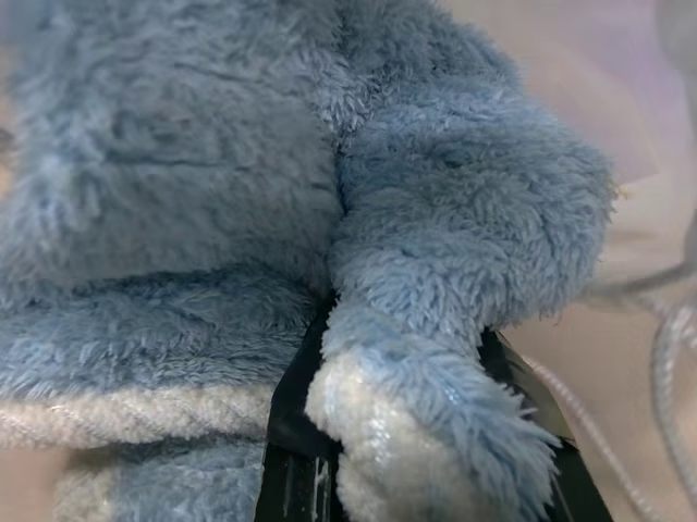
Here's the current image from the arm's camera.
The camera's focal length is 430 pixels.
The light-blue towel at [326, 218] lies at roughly 7.6 cm from the camera.
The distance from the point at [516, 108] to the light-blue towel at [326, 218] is 3.7 cm.
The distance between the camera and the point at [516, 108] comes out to 7.2 cm.
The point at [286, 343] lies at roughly 8.1 cm from the camera.
